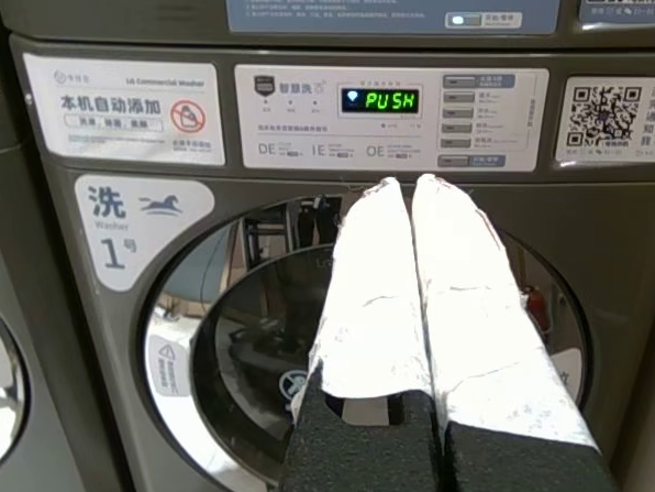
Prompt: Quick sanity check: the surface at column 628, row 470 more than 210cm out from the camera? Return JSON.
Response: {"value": false}

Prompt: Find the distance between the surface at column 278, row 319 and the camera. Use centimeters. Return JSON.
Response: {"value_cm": 83.2}

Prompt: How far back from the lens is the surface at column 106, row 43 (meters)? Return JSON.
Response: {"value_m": 0.655}

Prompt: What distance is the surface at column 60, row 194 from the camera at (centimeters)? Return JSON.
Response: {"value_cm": 77.1}

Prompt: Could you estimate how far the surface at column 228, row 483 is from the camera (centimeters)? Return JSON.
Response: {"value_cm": 99.8}

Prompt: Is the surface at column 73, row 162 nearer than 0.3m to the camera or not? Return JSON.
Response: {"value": false}

